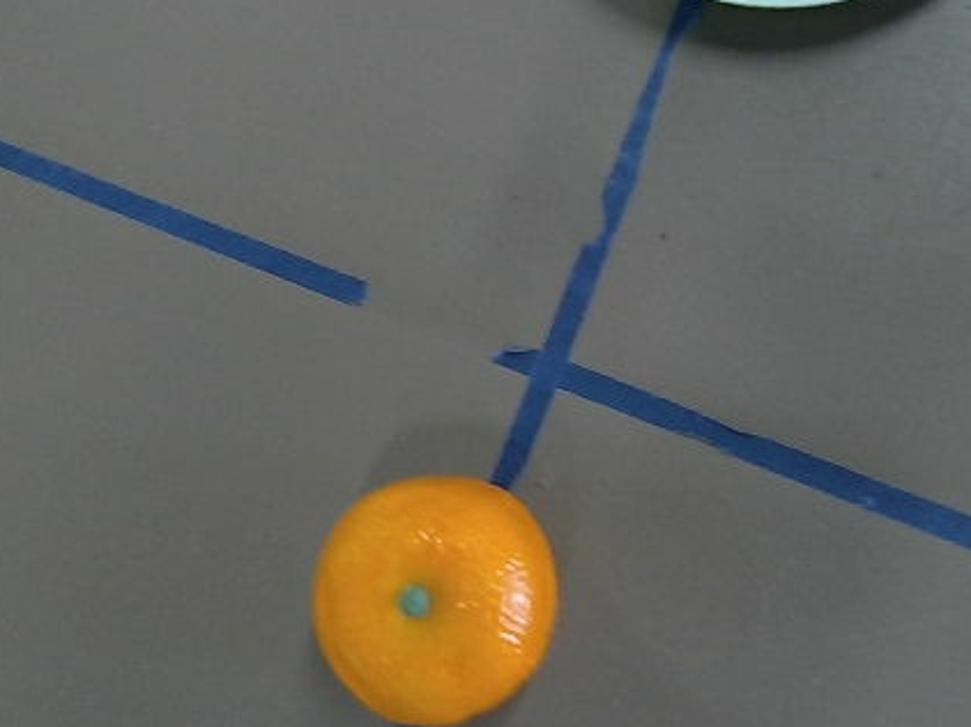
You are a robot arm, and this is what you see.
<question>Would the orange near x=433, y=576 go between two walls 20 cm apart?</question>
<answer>Yes</answer>
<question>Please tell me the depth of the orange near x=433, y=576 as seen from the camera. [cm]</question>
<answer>31.7 cm</answer>
